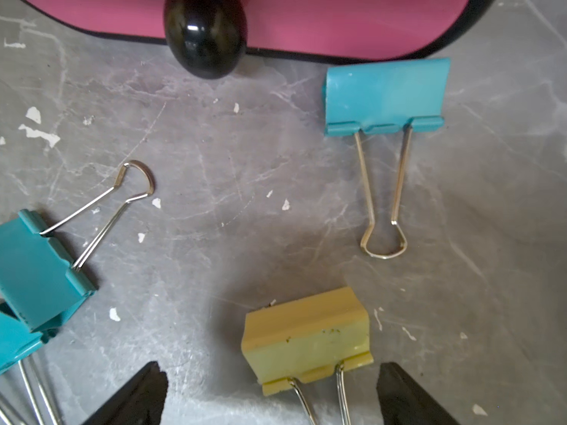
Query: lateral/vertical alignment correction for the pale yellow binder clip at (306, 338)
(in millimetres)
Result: 15 millimeters to the right and 6 millimeters up
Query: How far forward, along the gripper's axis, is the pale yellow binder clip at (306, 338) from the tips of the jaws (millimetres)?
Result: 10 millimeters
